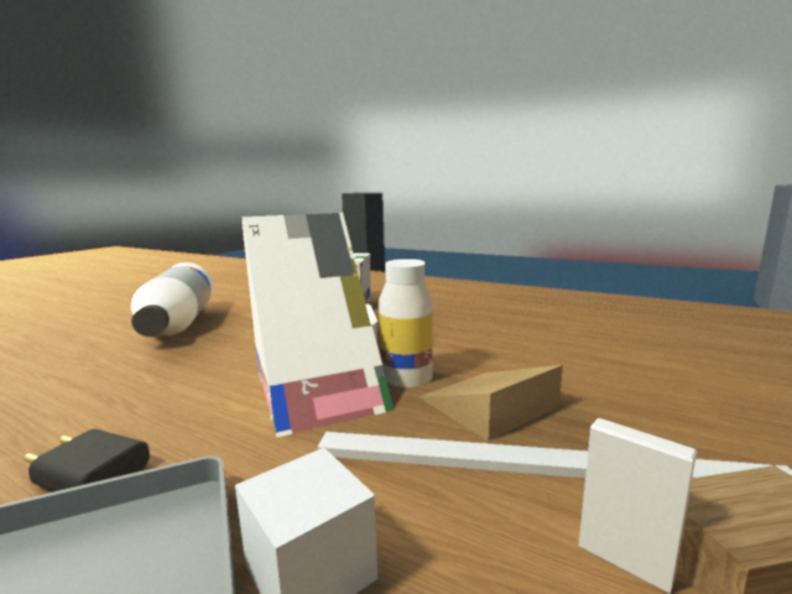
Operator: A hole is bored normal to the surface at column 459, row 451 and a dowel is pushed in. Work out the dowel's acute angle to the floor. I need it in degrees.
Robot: 90°
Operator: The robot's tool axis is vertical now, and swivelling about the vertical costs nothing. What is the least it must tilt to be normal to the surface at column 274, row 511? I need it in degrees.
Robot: 0°
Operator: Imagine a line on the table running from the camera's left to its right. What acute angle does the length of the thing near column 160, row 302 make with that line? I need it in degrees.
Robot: 78°
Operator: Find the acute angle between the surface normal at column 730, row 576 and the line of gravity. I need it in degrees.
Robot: 90°
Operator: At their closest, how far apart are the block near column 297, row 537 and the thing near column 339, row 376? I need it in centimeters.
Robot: 8.4 centimeters
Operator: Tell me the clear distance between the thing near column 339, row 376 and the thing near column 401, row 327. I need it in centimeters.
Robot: 1.0 centimeters
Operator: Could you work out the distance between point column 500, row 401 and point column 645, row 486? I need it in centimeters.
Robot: 10.7 centimeters
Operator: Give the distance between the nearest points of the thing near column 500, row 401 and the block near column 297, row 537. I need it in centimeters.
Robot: 10.8 centimeters
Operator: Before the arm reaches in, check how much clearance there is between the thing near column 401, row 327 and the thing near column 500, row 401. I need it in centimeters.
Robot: 1.4 centimeters
